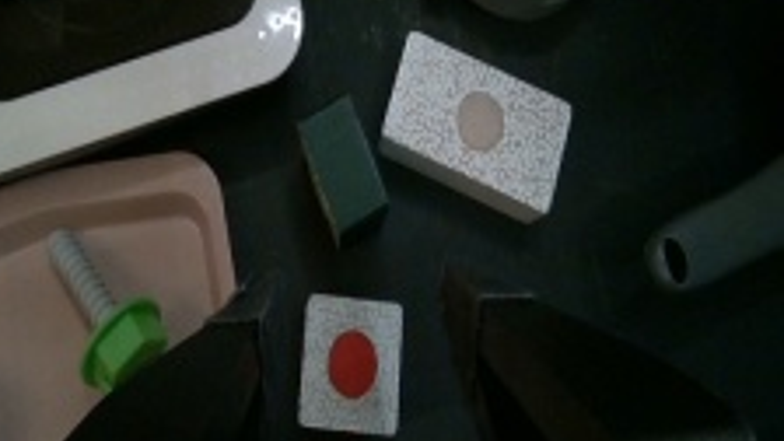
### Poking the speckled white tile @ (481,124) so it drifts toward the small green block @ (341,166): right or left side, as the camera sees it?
right

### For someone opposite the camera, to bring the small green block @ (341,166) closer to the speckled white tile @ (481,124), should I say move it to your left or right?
left

